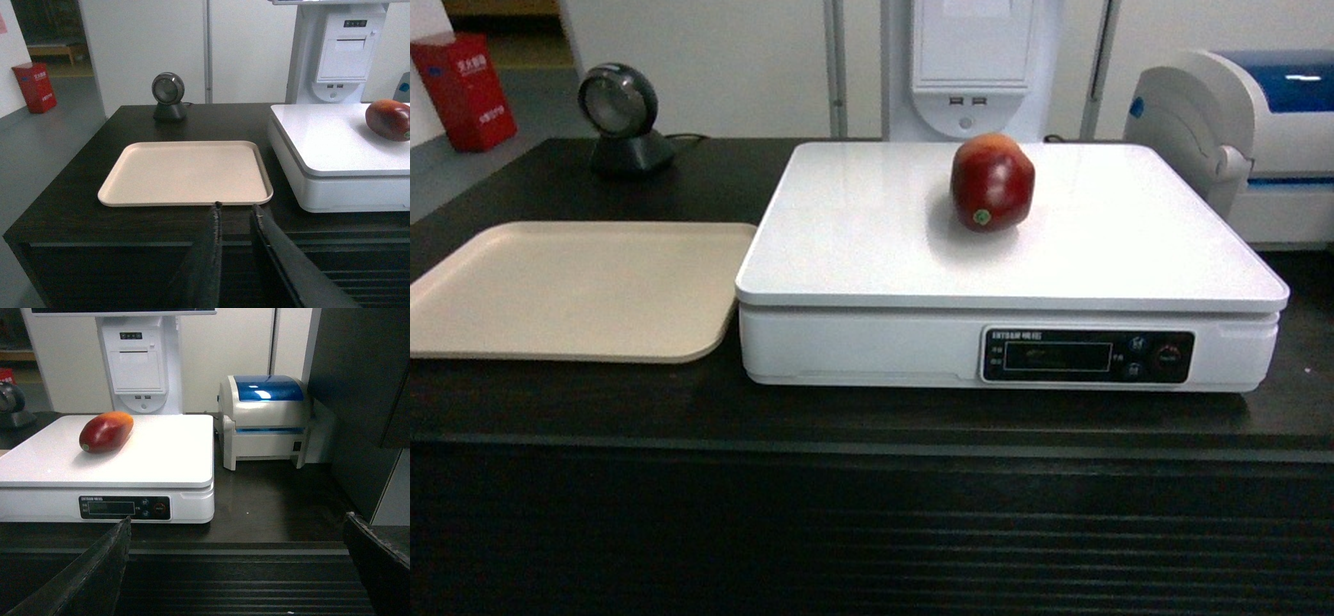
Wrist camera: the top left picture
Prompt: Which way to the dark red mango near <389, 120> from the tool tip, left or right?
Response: Going by the photo, right.

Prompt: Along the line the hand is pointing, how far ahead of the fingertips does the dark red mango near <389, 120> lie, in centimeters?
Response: About 29.8 cm.

